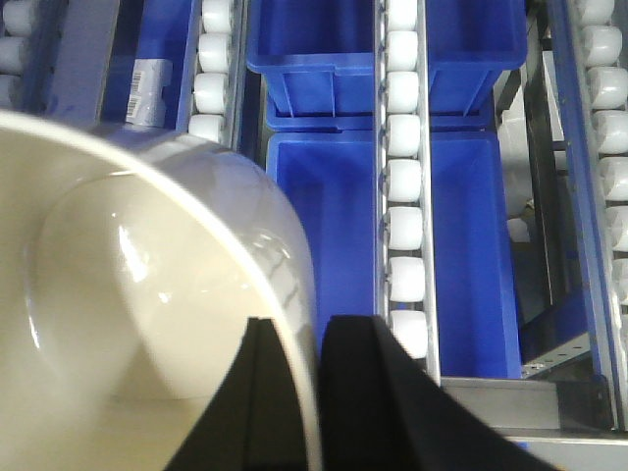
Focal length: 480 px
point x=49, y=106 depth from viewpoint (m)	0.339
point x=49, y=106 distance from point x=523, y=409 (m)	0.387
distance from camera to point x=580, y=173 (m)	0.356
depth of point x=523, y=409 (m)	0.334
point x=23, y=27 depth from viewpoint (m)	0.387
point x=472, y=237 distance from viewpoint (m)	0.795
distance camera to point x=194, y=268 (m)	0.166
